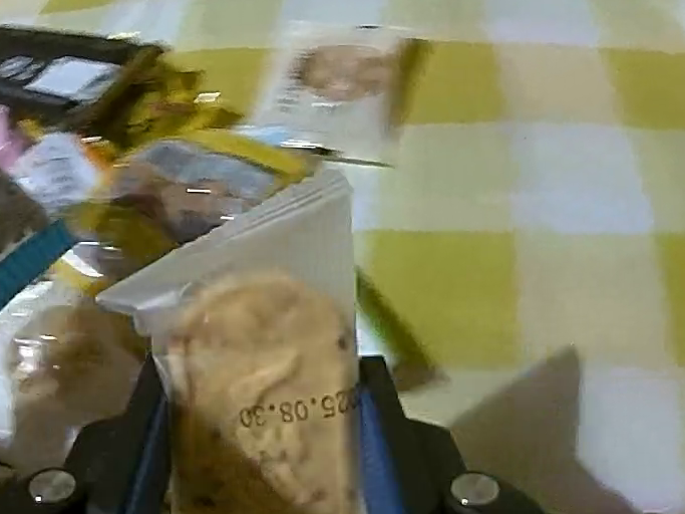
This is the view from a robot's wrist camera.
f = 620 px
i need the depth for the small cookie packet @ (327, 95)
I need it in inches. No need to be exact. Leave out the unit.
10
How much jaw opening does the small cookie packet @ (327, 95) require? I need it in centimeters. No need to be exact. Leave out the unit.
6
